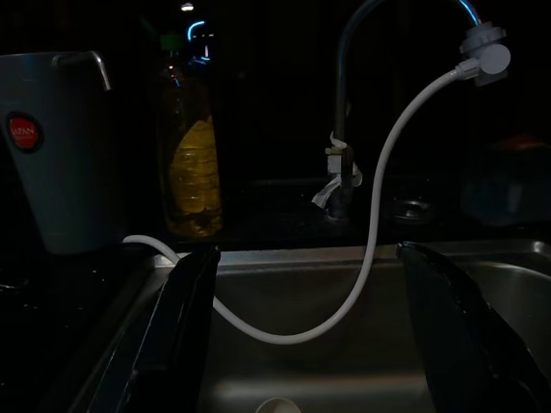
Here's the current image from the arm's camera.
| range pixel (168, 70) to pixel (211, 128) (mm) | 85 |
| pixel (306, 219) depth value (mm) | 551 |
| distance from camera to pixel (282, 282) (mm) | 496 |
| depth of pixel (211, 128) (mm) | 484 |
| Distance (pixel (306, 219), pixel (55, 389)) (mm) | 355 |
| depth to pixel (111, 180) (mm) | 476 |
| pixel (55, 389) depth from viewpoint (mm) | 295 |
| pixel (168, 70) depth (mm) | 457 |
